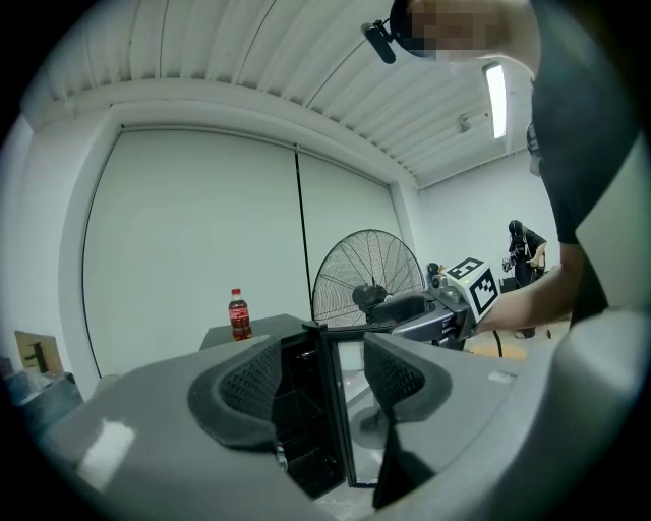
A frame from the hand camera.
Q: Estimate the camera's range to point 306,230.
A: 1340mm.
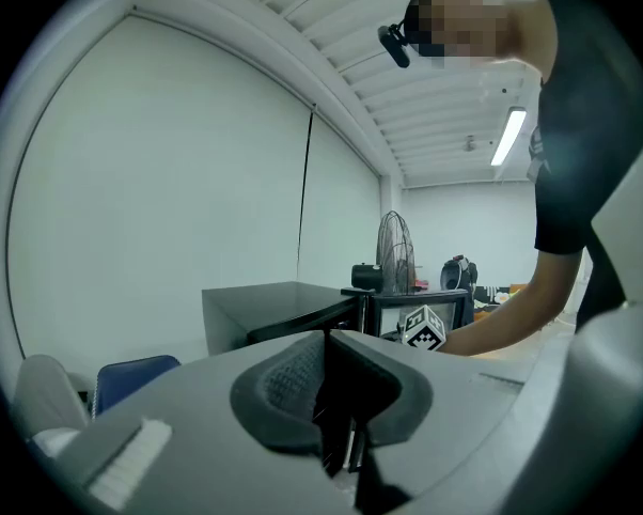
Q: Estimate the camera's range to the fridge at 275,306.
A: 345mm.
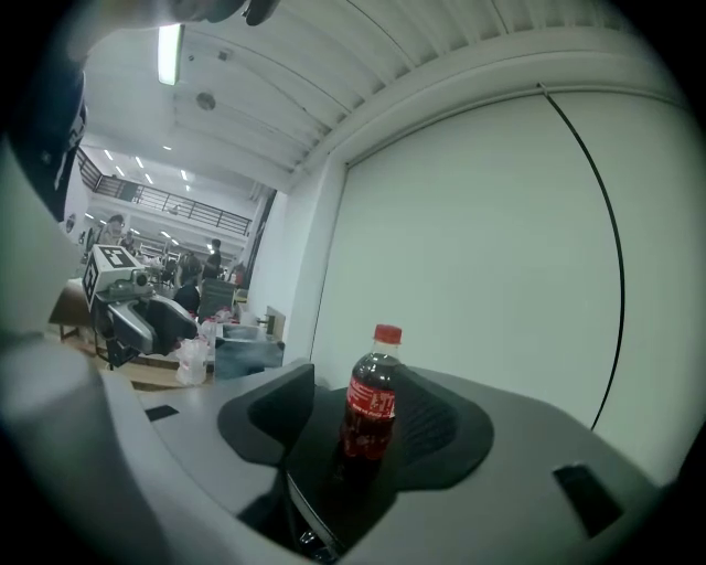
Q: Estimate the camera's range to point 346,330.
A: 1089mm.
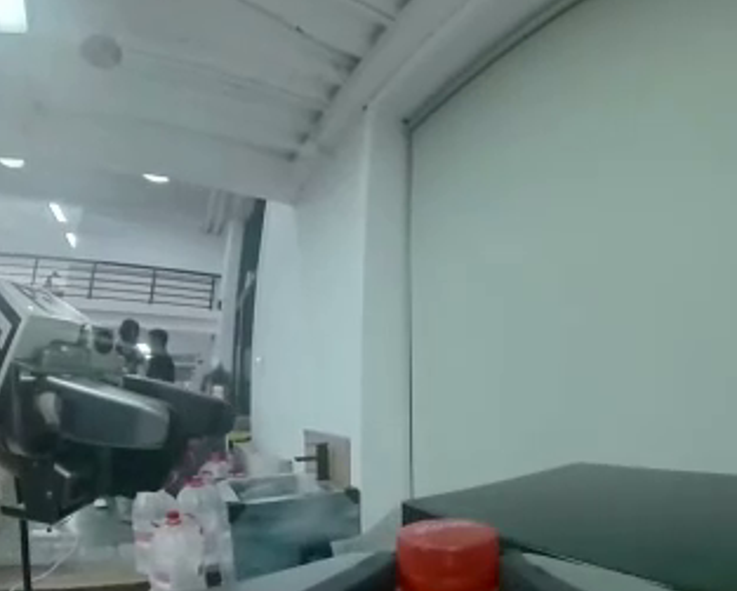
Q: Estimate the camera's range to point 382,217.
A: 1649mm.
